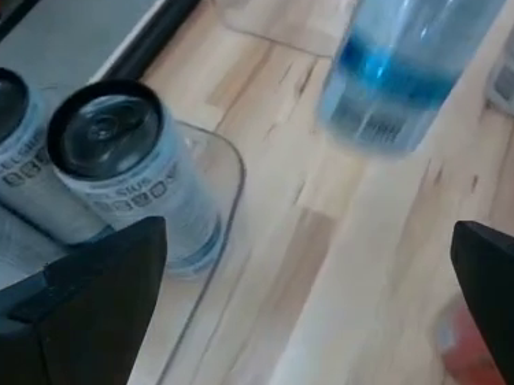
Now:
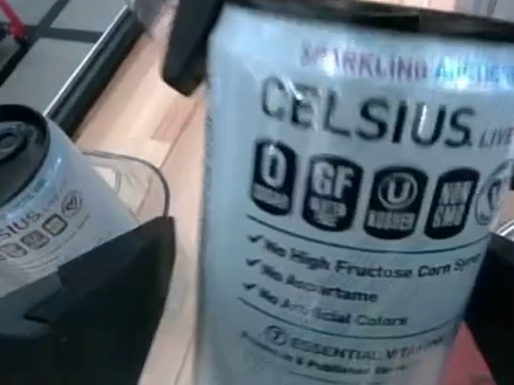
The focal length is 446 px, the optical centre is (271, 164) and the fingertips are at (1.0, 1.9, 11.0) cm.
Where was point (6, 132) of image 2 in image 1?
[124, 105]
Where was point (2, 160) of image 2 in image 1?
[123, 130]
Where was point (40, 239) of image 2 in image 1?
[145, 199]
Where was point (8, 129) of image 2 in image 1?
[127, 102]
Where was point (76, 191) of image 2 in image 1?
[176, 162]
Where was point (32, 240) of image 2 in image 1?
[139, 199]
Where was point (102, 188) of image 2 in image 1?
[191, 159]
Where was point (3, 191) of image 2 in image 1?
[126, 158]
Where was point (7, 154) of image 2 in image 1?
[128, 125]
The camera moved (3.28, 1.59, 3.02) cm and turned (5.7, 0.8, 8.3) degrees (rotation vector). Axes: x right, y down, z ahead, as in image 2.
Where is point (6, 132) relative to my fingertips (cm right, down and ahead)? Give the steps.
Same point in image 1: (124, 105)
Lens distortion: small
Corrected for the turn = (124, 105) rotated by (-5.7, -0.8, -8.3) degrees = (114, 172)
Disparity in x = 114 - 6 = 108 px
Pixels from centre = 114 - 271 = -157 px
Depth = (focal length × move right - pixels from centre × move ahead) / disparity = (446 × 3.28 - (-157) × 3.02) / 108 = (1462.88 - (-474.14)) / 108 = 1937.02 / 108 = 17.9 cm
Right of the camera ≈ -10.8 cm
Down from the camera ≈ -1.3 cm
From the fingertips = (right, down, depth) - fingertips = (-10.8, -1.3, 17.9) - (1.0, 1.9, 11.0) = (-11.8, -3.2, 6.9) cm
Would closing now pinch that exact spot? no
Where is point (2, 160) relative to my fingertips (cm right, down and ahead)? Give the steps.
Same point in image 1: (123, 130)
Lens distortion: small
Corrected for the turn = (123, 130) rotated by (-5.7, -0.8, -8.3) degrees = (116, 196)
Disparity in x = 116 - 2 = 114 px
Pixels from centre = 116 - 271 = -155 px
Depth = (focal length × move right - pixels from centre × move ahead) / disparity = (446 × 3.28 - (-155) × 3.02) / 114 = (1462.88 - (-468.1)) / 114 = 1930.98 / 114 = 16.9 cm
Right of the camera = (x - centre x) × depth / focal length = (2 - 271) × 16.9 / 446 = -10.2 cm
Down from the camera = (y - centre y) × depth / focal length = (160 - 164) × 16.9 / 446 = -0.2 cm
From the fingertips = (right, down, depth) - fingertips = (-10.2, -0.2, 16.9) - (1.0, 1.9, 11.0) = (-11.2, -2.1, 5.9) cm
Would closing now pinch that exact spot? no
